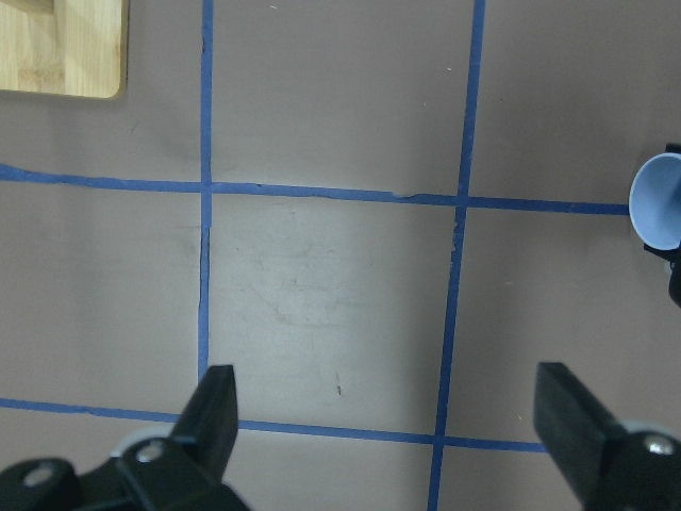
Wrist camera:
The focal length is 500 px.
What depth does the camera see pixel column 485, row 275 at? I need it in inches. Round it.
Looks like 18in.
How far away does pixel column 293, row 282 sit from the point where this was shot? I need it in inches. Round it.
Close to 19in.
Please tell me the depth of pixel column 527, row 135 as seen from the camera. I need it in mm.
Roughly 444mm.
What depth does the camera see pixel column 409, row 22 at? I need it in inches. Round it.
The depth is 17in.
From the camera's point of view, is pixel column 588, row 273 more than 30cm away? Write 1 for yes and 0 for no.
1
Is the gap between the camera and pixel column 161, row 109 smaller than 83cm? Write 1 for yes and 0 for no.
1
